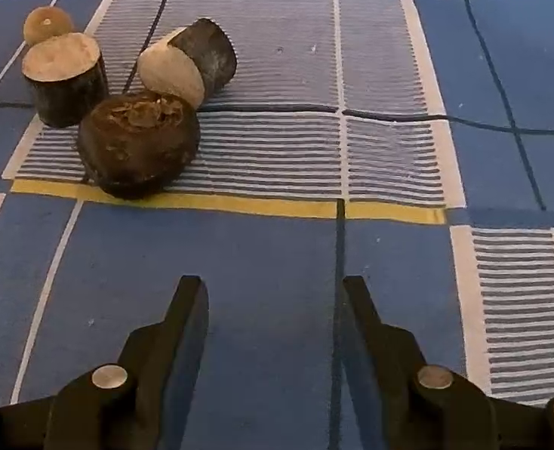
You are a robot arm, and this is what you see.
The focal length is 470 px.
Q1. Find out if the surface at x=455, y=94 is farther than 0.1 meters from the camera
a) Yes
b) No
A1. a)

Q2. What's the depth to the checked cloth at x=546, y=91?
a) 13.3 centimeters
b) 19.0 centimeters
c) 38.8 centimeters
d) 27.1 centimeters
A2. b)

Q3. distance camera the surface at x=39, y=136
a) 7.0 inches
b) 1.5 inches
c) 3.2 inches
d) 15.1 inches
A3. a)

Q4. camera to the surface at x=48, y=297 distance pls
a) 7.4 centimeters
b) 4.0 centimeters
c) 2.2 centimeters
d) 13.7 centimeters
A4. d)

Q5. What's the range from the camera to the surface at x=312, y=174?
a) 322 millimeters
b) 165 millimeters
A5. b)

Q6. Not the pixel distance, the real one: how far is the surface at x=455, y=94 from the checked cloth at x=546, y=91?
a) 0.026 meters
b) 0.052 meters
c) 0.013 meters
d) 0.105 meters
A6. b)

